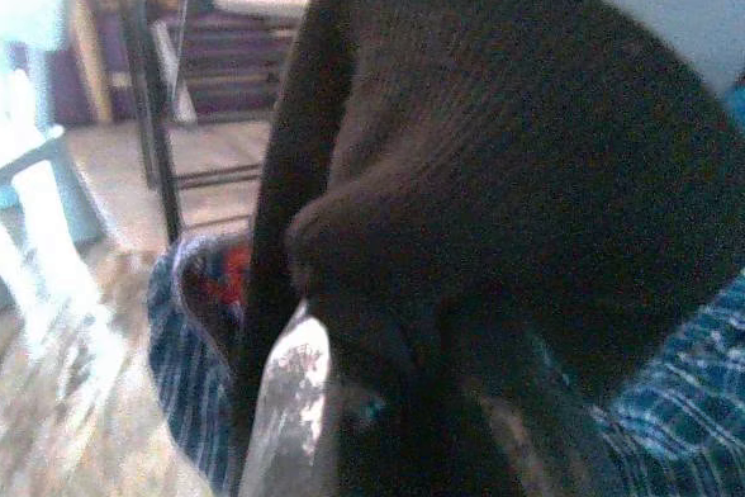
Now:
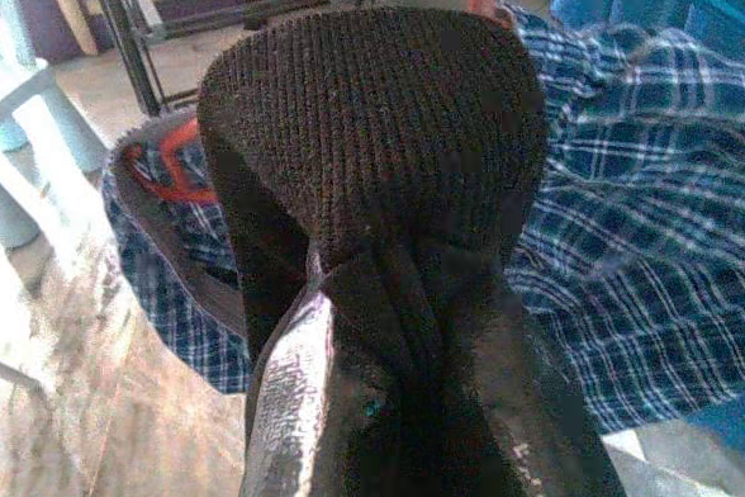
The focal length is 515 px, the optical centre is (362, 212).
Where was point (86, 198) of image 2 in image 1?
[71, 270]
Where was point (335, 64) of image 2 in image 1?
moved
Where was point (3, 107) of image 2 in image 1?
[8, 169]
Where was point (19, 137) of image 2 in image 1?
[11, 197]
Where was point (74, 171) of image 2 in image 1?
[67, 241]
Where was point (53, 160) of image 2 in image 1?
[45, 225]
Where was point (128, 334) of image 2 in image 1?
[87, 432]
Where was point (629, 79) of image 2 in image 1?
out of view
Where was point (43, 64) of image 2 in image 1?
[60, 131]
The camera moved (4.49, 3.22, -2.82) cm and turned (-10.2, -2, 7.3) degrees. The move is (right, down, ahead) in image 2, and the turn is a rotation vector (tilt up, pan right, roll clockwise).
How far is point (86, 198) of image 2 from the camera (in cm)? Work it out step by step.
Same point in image 1: (71, 270)
Lens distortion: small
Without the rotation = (71, 270) rotated by (10.2, 2, -7.3) degrees = (101, 212)
Shift in x = 101 − 86 = 15 px
Pixels from centre = 101 − 362 = -261 px
Depth = (focal length × move right − pixels from centre × move ahead) / shift = (515 × 4.49 − (-261) × (-2.82)) / 15 = (2312.35 − 736.02) / 15 = 1576.33 / 15 = 105.1 cm
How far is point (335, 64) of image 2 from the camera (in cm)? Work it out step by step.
Same point in image 1: it moved, so can't triangulate
Depth by eye ≈ 7.2 cm
